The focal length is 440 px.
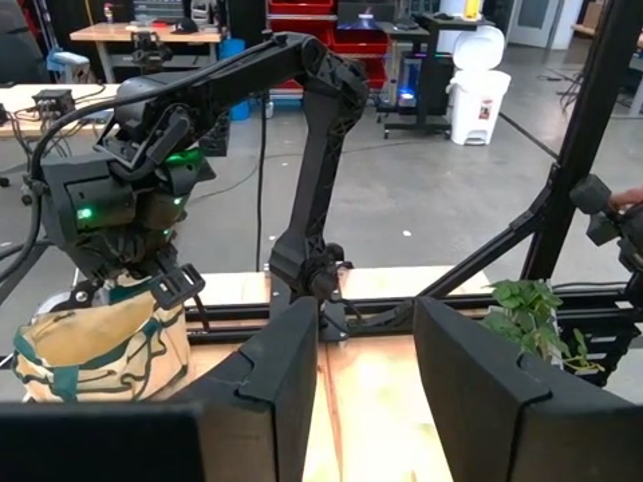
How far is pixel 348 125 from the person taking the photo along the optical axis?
0.568 meters

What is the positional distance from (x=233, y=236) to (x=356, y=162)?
1.418 metres

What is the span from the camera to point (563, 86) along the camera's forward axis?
5387mm

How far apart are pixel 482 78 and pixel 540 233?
134.69 inches

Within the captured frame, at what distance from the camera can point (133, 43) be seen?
376.7cm

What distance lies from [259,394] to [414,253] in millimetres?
2482

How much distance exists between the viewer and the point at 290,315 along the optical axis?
0.307 ft

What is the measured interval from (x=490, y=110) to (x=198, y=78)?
150.04 inches

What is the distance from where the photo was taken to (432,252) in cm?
249.7

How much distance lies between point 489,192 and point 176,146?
10.125ft

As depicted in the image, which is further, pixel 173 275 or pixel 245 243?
pixel 245 243

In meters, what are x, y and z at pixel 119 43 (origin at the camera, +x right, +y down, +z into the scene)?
(-1.762, -1.726, 3.802)

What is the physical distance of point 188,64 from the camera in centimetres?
394.8

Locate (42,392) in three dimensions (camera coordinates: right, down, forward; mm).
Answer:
(-323, 176, 501)

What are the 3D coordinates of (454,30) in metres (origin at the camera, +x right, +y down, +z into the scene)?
(1.104, -1.747, 3.564)

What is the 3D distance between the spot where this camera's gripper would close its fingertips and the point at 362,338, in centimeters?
62.6

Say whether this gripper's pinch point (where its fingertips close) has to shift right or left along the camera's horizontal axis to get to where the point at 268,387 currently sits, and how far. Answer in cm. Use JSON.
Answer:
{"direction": "left", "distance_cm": 2.0}

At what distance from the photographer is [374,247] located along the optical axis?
253.4 centimetres

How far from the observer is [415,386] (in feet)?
2.079

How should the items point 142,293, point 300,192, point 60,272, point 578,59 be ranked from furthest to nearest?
point 578,59 > point 60,272 > point 300,192 > point 142,293

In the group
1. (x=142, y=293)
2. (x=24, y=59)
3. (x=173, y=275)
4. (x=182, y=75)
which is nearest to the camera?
(x=182, y=75)

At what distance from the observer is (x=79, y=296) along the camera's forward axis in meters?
0.557

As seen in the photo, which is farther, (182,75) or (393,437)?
(393,437)

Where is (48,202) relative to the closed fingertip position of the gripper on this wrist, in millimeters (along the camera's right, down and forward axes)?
(-248, -53, 267)

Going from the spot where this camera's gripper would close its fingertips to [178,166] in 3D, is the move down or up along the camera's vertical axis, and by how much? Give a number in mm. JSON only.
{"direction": "up", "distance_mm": 91}

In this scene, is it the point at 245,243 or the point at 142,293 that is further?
the point at 245,243

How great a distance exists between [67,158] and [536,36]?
21.446 ft
